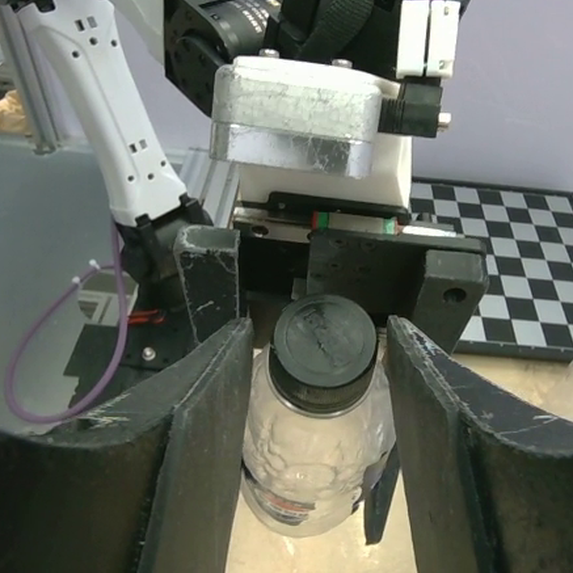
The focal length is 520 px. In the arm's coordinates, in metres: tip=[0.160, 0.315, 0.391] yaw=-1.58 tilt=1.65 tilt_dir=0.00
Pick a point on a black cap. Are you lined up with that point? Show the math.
Black cap: at (323, 350)
Where the gripper would land if lowered straight down: (318, 328)
Error right in the picture ≈ 0.002 m
Error up in the picture ≈ -0.008 m
Picture right, in the arm's axes = (cos(yaw), sin(yaw)) = (cos(-1.58), sin(-1.58)) = (-0.009, -1.000)
Picture up, in the arm's axes = (-sin(yaw), cos(yaw)) = (1.000, -0.009)
Move = error right · picture right + error up · picture up = 0.002 · (-0.009, -1.000) + (-0.008) · (1.000, -0.009) = (-0.008, -0.002) m
Goal = tip + move = (0.160, 0.315) + (-0.008, -0.002) = (0.152, 0.313) m
Distance to move = √((-0.008)² + (-0.002)²) = 0.008 m
Lined up (within 0.02 m)? 0.008 < 0.02, so yes
